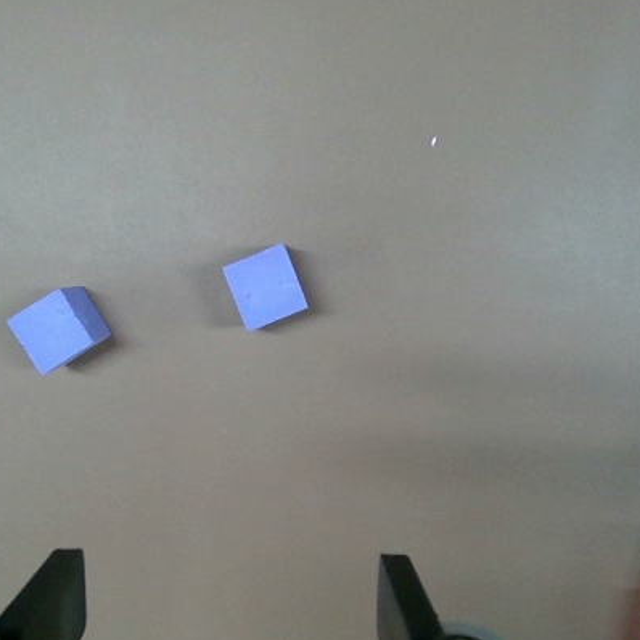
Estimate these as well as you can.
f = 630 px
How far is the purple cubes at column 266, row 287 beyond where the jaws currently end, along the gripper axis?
40.2 centimeters
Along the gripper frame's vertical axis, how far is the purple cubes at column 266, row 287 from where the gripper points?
9.3 centimeters up
